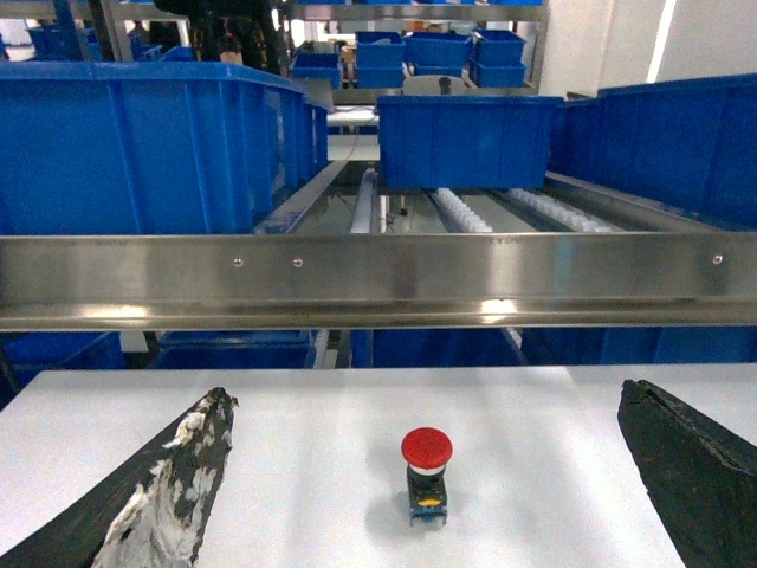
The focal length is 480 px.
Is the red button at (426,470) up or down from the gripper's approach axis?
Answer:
The gripper should go down.
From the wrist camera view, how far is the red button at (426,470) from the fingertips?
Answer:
That's about 27.2 centimetres.
